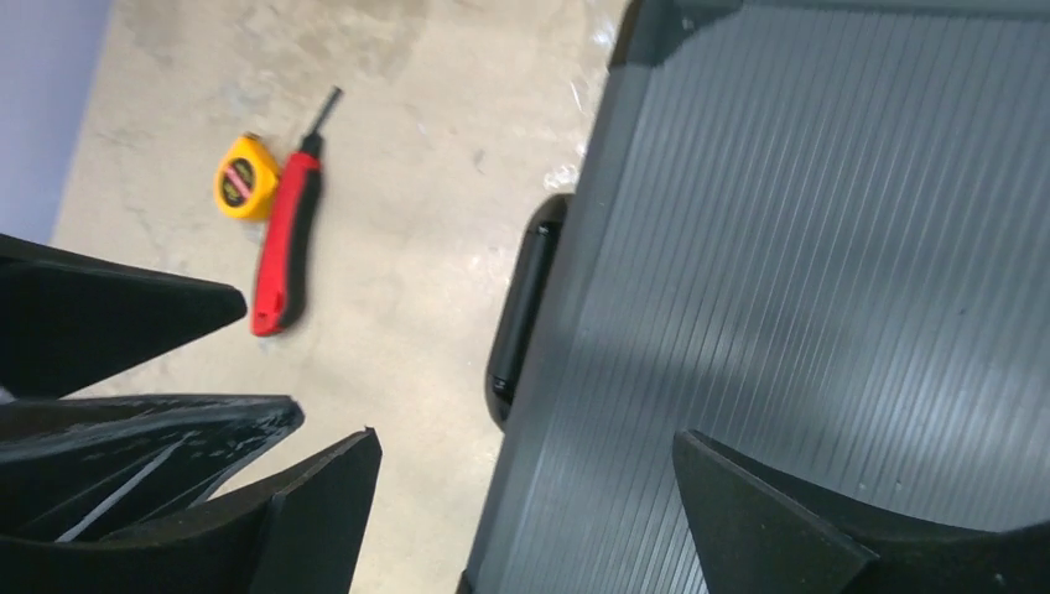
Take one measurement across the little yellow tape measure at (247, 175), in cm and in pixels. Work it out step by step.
True size ≈ 6.8 cm
Edge pixels: (236, 218), (258, 137)
Size in the image = √((258 - 236)² + (218 - 137)²) = 84 px
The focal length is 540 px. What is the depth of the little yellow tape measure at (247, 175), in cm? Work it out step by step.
Distance from the camera = focal length × true size / size in the image = 540 × 6.8 / 84 = 43.7 cm
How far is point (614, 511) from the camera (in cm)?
21.3
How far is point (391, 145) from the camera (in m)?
0.390
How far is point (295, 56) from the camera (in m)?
0.434
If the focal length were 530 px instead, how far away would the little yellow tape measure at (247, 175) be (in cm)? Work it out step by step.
Distance from the camera = focal length × true size / size in the image = 530 × 6.8 / 84 = 42.9 cm
